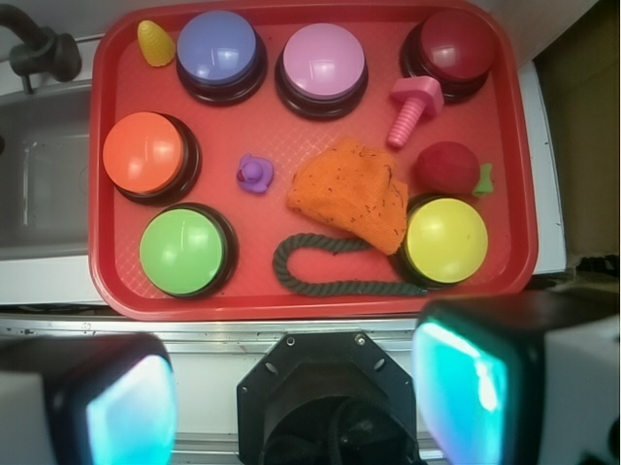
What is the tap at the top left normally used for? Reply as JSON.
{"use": "dispensing water"}
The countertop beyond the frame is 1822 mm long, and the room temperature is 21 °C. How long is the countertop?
The countertop is 1822 mm long.
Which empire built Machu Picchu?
Machu Picchu was built by the Inca Empire.
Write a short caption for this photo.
Colourful round buttons and small objects sit on a red tray beside a sink.
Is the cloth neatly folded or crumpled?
Loosely crumpled
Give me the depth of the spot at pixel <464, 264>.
10.2 inches
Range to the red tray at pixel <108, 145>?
10.3 inches
